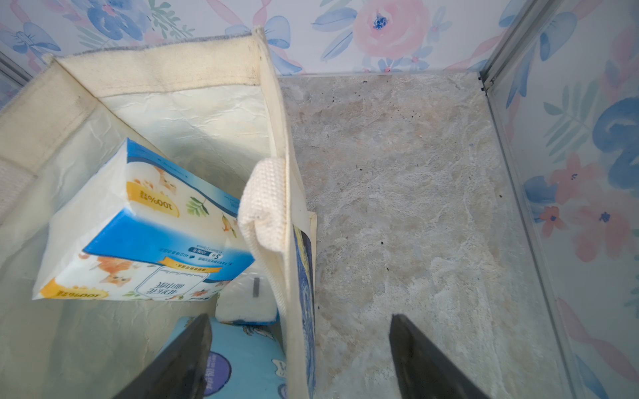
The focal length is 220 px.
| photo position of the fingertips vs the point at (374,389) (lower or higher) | higher |
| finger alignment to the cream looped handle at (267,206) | left: 1.8 centimeters, up: 4.0 centimeters |
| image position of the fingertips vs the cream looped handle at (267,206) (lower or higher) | lower |
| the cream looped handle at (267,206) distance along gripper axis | 2.5 centimeters |
